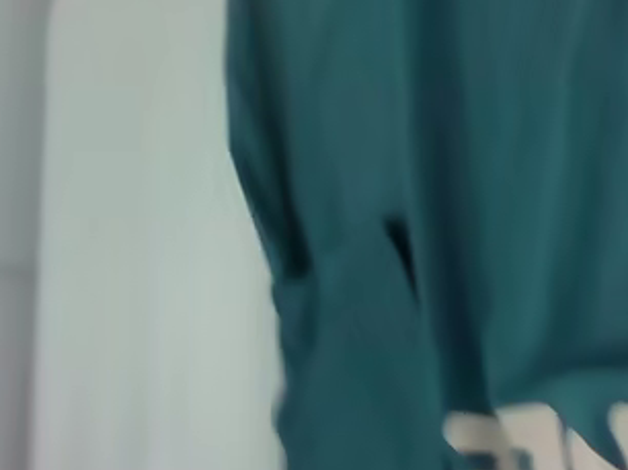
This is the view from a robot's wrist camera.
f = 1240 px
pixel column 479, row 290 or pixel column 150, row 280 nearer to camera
pixel column 479, row 290
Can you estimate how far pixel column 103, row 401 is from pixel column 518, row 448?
41.2 centimeters
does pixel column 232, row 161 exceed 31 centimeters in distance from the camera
yep
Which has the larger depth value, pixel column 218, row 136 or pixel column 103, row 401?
pixel column 103, row 401
